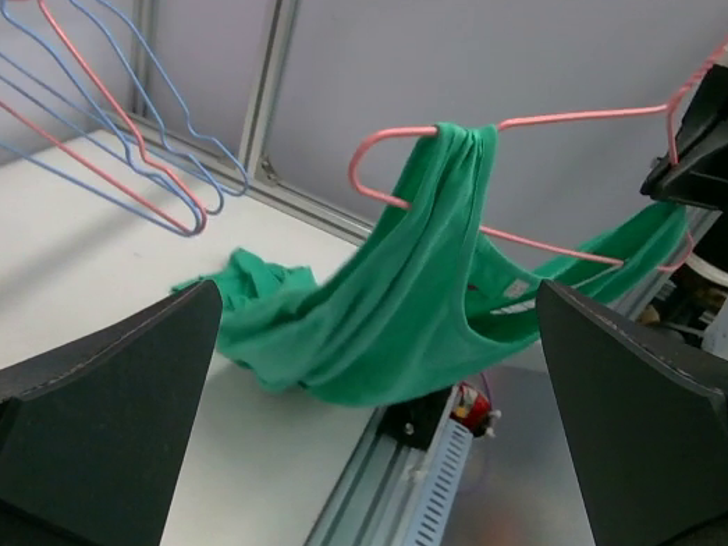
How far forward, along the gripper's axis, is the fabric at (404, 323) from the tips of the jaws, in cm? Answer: 12.8
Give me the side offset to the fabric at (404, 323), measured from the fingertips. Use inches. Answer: right: 0.7
